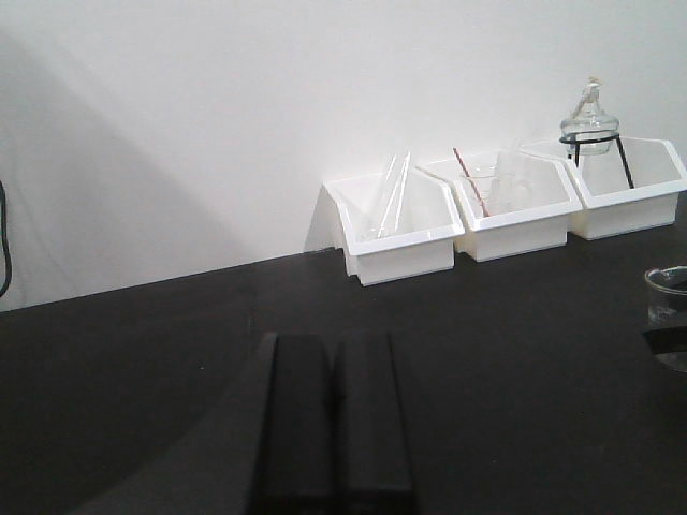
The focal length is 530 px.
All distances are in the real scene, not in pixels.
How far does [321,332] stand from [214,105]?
421 mm

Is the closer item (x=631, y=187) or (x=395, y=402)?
(x=395, y=402)

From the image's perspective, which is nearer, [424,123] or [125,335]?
[125,335]

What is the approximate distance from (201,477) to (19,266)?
91.3 cm

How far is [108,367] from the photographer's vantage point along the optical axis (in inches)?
23.94

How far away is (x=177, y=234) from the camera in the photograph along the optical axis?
87.3 centimetres

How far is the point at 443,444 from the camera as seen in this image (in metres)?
0.390

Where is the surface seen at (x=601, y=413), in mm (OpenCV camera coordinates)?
(198, 133, 397)

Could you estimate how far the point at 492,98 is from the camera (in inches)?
35.10

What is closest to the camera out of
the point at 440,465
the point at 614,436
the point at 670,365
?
the point at 440,465

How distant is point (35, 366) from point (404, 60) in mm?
676

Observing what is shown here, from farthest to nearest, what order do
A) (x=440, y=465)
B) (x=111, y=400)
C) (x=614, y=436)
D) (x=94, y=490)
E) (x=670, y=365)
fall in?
(x=111, y=400) → (x=670, y=365) → (x=94, y=490) → (x=614, y=436) → (x=440, y=465)

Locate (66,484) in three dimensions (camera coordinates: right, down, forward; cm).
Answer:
(-21.0, 19.8, 42.2)

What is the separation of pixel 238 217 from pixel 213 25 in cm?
29.7

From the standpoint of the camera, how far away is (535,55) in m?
0.882

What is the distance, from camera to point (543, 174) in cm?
76.5

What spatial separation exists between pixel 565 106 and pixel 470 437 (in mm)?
701

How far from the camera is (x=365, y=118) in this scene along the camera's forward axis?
2.851 ft

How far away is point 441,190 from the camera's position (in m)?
0.724

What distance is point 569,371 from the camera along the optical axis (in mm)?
454

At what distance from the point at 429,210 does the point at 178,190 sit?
399 millimetres

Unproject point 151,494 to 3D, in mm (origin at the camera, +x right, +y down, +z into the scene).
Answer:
(-23, 33, 67)
